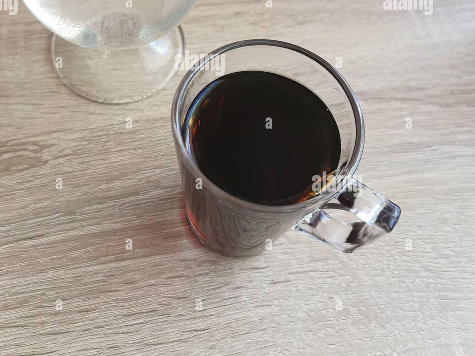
- camera-to-black coffee distance: 393 mm
- sensor-to-glass mug distance: 376 mm
- depth at the glass rim at (x=312, y=57): 391 mm
- camera-to-point at (x=156, y=254) distance: 415 mm
- the point at (x=356, y=310) z-depth: 406 mm
- camera range to the point at (x=311, y=103): 402 mm
- true distance the black coffee at (x=262, y=137) to the glass mug at (x=307, y=214): 39 mm
- the point at (x=428, y=241) range from camera: 422 mm
